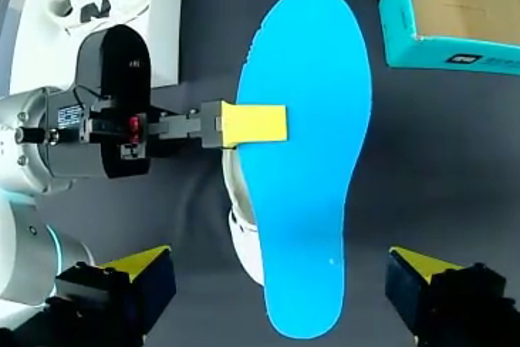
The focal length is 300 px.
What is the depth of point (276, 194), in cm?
18.9
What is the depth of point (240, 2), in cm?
53.6
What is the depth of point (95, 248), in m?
0.558
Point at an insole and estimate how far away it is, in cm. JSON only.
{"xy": [306, 64], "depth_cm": 18.7}
